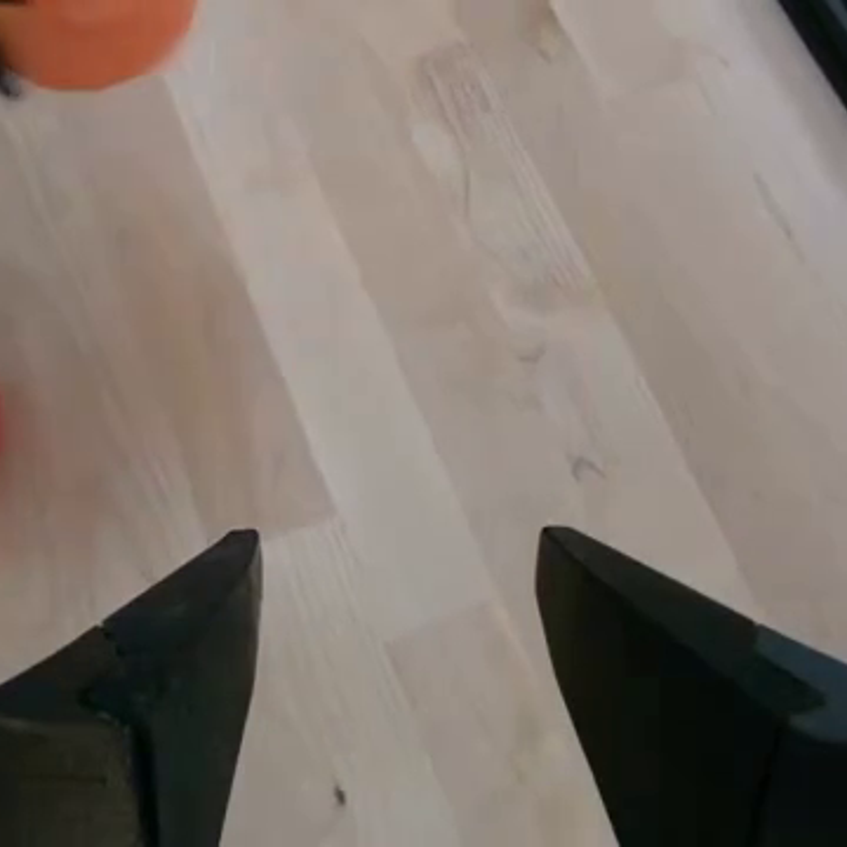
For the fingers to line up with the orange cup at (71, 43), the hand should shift 3 inches left.
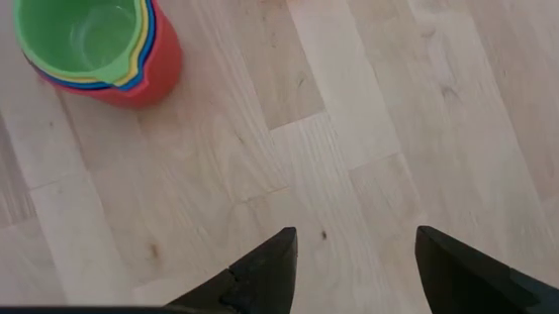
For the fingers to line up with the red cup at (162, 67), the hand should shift 5 inches left.
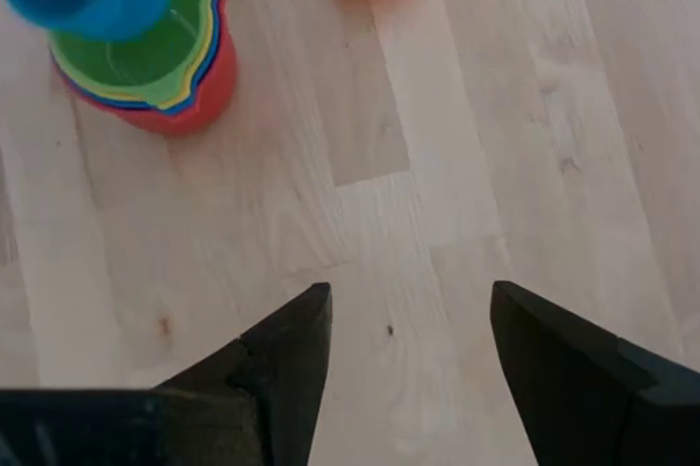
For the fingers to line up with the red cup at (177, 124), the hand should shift 4 inches left.
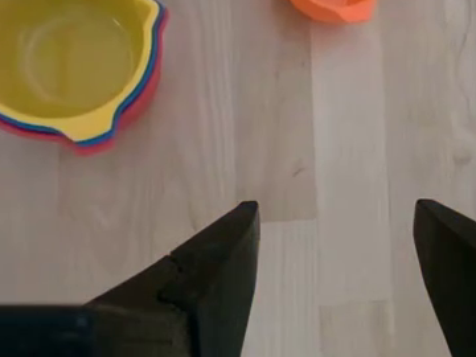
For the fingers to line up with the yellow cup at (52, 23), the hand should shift 5 inches left.
